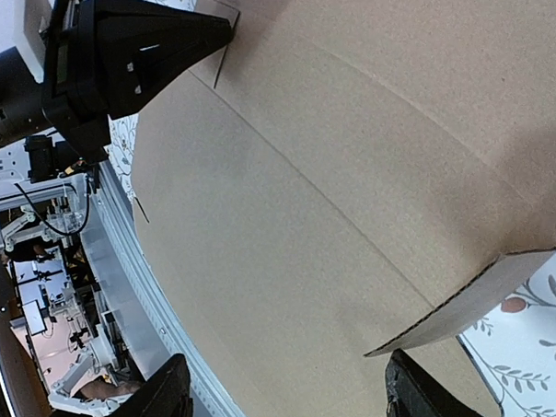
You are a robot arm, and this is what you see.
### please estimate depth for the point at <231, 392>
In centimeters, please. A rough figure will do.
Approximately 29 cm.

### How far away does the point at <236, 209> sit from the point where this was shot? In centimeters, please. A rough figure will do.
The point at <236, 209> sits about 21 cm away.

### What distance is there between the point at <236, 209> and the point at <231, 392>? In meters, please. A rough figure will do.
My estimate is 0.21 m.

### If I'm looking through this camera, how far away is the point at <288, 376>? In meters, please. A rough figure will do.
0.21 m or so.

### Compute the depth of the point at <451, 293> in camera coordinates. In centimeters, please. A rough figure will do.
Roughly 11 cm from the viewpoint.

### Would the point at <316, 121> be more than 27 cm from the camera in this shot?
no

